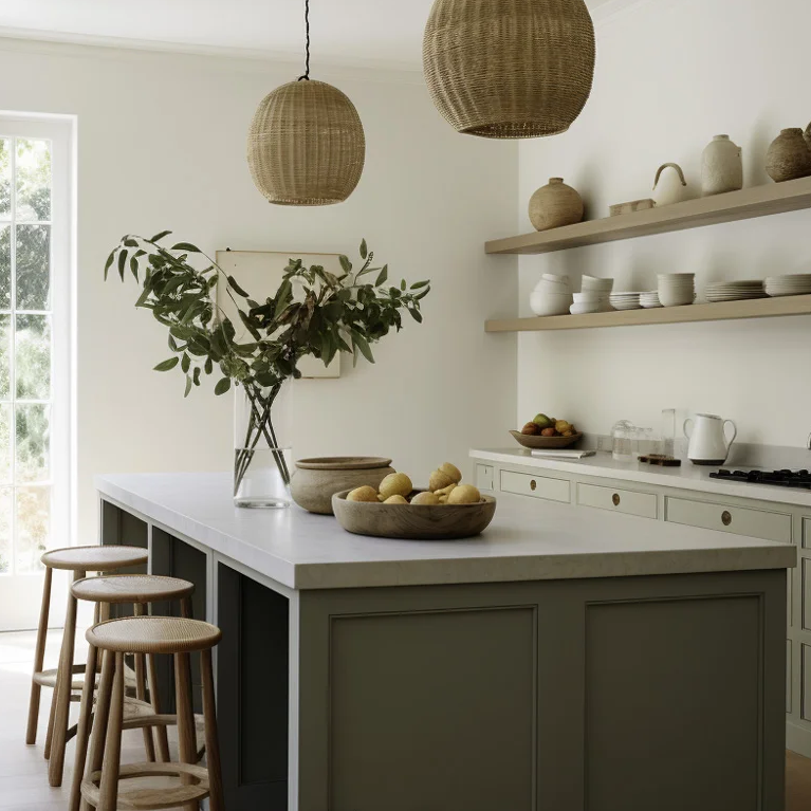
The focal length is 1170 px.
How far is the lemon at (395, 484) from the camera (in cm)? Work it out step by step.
Endpoints: (378, 487), (413, 487)
Actual span ≈ 8.1 cm
Apparent span = 413 - 378 = 35 px
Distance = focal length × actual span / apparent span = 1170 × 8.1 / 35 = 270.8 cm
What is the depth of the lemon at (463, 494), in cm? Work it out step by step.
Endpoints: (447, 496), (481, 496)
Actual span ≈ 7.4 cm
Apparent span = 481 - 447 = 34 px
Distance = focal length × actual span / apparent span = 1170 × 7.4 / 34 = 254.6 cm
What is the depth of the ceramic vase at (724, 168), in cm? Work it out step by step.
Endpoints: (722, 134), (722, 194)
Actual span ≈ 22.4 cm
Apparent span = 194 - 134 = 60 px
Distance = focal length × actual span / apparent span = 1170 × 22.4 / 60 = 436.8 cm
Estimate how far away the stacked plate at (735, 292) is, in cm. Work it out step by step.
Endpoints: (704, 293), (765, 288)
Actual span ≈ 22.4 cm
Apparent span = √((765 - 704)² + (293 - 288)²) = 61 px
Distance = focal length × actual span / apparent span = 1170 × 22.4 / 61 = 429.6 cm
